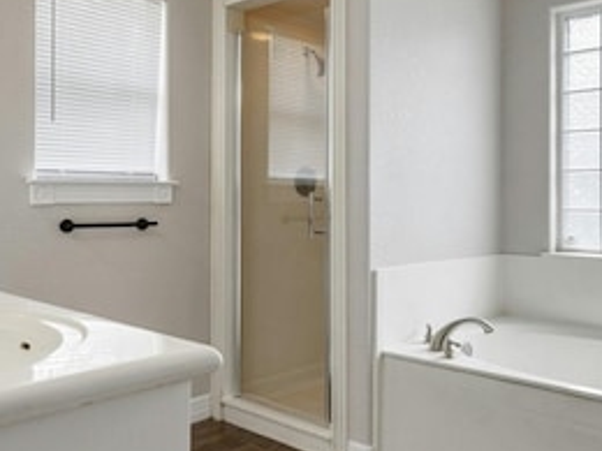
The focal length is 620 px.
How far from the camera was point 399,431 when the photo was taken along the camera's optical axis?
244 cm

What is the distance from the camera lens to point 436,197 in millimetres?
2795

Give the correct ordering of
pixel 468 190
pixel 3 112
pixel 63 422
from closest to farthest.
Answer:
pixel 63 422, pixel 3 112, pixel 468 190

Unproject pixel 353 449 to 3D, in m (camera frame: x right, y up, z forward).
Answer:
(0.22, -0.91, 2.54)

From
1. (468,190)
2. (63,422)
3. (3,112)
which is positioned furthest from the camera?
(468,190)

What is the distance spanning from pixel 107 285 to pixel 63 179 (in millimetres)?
488

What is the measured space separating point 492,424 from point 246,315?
1382 millimetres

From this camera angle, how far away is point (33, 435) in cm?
74

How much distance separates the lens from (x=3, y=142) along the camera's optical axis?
2441 millimetres

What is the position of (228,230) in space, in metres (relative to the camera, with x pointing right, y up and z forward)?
(-0.34, -0.02, 3.05)

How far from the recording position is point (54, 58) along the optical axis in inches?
102

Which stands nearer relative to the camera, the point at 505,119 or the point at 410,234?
the point at 410,234

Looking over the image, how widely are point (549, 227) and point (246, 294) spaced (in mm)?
1578

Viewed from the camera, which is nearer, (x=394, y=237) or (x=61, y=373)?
(x=61, y=373)

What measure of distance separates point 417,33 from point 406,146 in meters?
0.51

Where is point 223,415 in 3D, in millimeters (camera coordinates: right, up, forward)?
(-363, -921, 3111)

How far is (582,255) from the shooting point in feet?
9.71

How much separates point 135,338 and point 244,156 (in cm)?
222

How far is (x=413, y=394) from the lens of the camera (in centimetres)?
239

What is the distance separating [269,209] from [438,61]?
1.11 m

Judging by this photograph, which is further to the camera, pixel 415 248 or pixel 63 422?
pixel 415 248

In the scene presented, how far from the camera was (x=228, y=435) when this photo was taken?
292cm

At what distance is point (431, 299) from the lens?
9.09 ft
